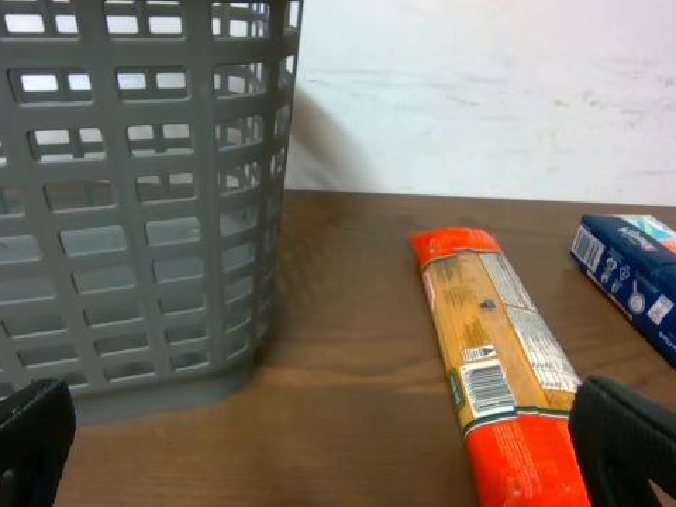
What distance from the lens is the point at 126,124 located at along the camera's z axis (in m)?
0.17

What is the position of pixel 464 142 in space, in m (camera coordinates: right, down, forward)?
(0.162, -0.142, 0.590)

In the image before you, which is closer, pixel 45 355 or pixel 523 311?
pixel 45 355

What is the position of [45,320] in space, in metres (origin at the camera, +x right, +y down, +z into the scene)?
(-0.152, 0.035, 0.232)

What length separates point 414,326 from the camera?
385mm

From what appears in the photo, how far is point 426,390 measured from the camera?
0.32 meters

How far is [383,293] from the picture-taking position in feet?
1.39

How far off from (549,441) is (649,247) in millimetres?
241

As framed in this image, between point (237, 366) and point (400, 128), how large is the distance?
1.295 ft

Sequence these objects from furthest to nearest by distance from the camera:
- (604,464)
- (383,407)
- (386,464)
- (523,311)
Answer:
(523,311) > (383,407) > (386,464) > (604,464)

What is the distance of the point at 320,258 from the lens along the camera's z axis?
0.47m

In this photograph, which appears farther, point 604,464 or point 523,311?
point 523,311

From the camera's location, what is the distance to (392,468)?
270mm

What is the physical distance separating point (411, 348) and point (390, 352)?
0.02 m

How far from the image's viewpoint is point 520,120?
0.57 metres

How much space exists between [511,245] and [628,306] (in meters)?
0.14

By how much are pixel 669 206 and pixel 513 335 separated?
46.8cm

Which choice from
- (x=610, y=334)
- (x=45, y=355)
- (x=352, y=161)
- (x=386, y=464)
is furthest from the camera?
(x=352, y=161)

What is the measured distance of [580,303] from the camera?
42.6cm

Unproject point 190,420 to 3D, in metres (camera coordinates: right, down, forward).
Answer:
(-0.094, 0.107, 0.289)

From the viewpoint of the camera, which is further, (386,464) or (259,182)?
(386,464)

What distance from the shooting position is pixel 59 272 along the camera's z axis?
210mm
